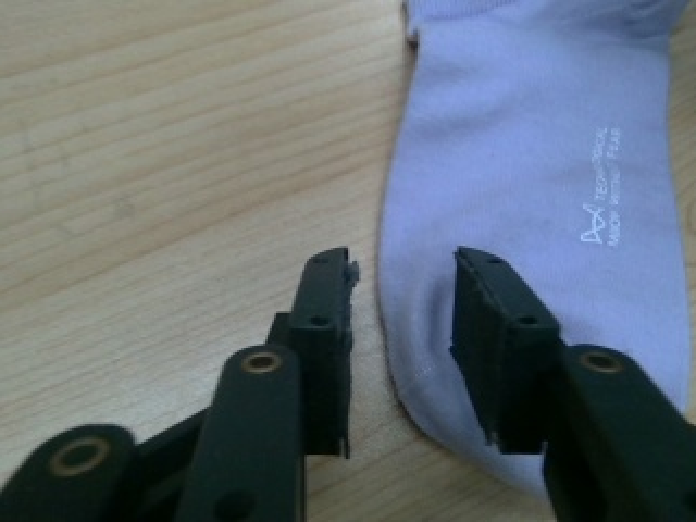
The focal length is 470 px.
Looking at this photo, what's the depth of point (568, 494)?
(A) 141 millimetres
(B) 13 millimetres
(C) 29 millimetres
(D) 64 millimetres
(D) 64 millimetres
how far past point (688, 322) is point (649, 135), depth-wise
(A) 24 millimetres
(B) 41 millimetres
(A) 24 millimetres
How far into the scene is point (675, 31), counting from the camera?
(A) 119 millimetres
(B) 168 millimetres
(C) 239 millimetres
(B) 168 millimetres
